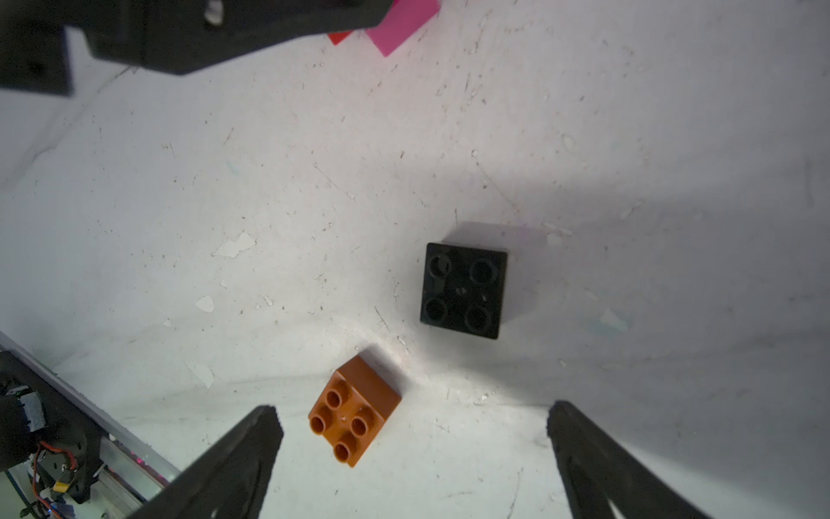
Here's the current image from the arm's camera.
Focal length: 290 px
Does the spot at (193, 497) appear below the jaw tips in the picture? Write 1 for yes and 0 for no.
1
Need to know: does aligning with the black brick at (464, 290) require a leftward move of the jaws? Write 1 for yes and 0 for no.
0
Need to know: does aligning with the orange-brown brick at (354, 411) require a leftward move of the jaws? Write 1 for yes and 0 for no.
1
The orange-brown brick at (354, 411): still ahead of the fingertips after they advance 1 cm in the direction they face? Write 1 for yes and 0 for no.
1
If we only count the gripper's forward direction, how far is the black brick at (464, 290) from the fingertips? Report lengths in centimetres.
3.2
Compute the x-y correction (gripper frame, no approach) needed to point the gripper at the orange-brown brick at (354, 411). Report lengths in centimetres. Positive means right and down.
-2.6, 3.4
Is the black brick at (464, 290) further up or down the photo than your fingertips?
up
